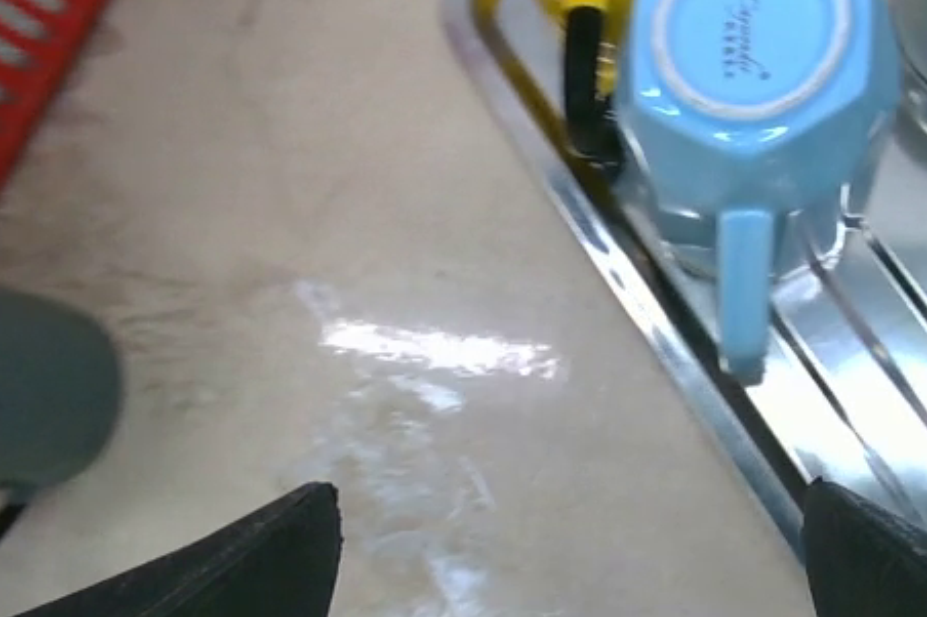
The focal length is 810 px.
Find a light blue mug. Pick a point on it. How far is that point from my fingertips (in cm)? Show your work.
Where the fingertips would meet: at (568, 501), depth ≈ 14.9 cm
Light blue mug: at (757, 89), depth ≈ 19.2 cm
Ahead = object depth - fingertip depth = 19.2 - 14.9 = 4.3 cm
Right of the fingertips ≈ 4.5 cm
Down from the fingertips ≈ -9.3 cm
Total distance = √(ahead² + right² + down²) = √(4.3² + 4.5² + (-9.3)²) = 11.2 cm
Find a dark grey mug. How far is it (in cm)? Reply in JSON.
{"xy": [11, 372], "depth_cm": 29.9}
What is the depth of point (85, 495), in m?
0.36
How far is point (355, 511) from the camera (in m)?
0.33
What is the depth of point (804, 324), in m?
0.29
